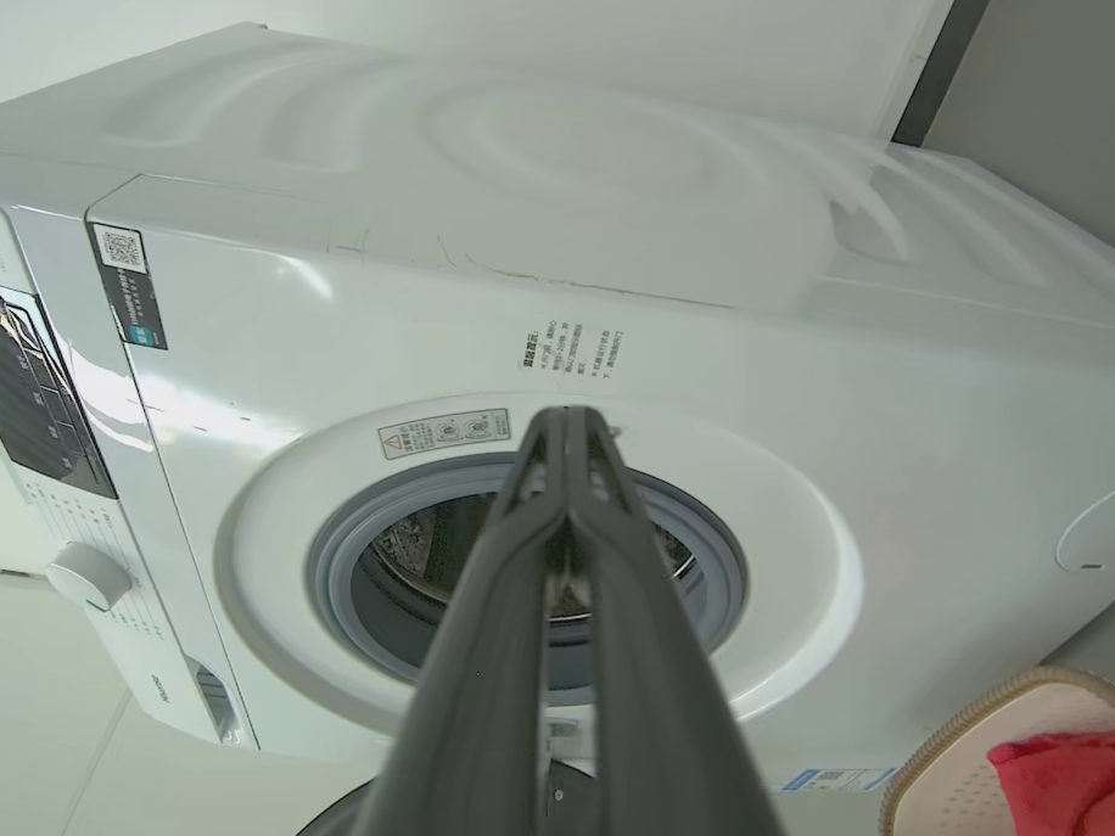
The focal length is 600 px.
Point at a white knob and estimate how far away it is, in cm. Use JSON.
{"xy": [83, 574], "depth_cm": 42.8}
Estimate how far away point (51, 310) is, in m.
0.299
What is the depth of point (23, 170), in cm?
28.5
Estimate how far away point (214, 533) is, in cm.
40.5
